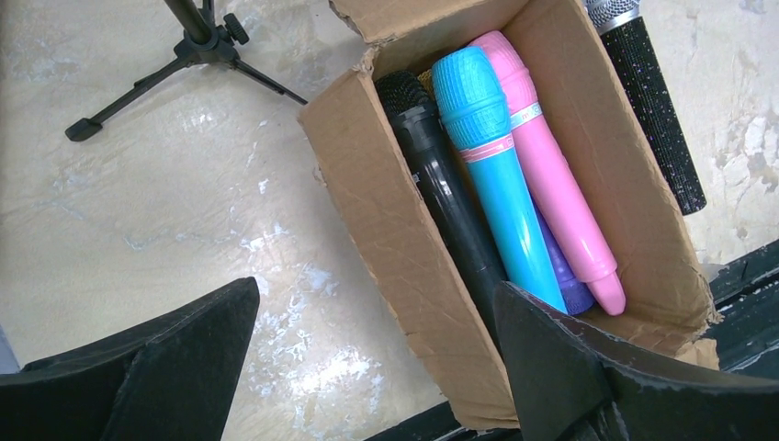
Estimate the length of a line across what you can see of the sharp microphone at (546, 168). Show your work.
Real size ≈ 23.4 cm
Opposite edges: (485, 34), (613, 314)
Size in pixels = sqrt((613 - 485)^2 + (314 - 34)^2) = 308 px
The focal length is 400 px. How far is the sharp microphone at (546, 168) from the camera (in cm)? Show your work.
Distance = focal length * real size / size in pixels = 400 * 23.4 / 308 = 30.4 cm
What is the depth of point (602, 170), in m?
0.280
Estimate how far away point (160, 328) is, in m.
0.093
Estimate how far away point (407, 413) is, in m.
0.356
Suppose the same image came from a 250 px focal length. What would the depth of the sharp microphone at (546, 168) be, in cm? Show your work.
Distance = focal length * real size / size in pixels = 250 * 23.4 / 308 = 19.0 cm
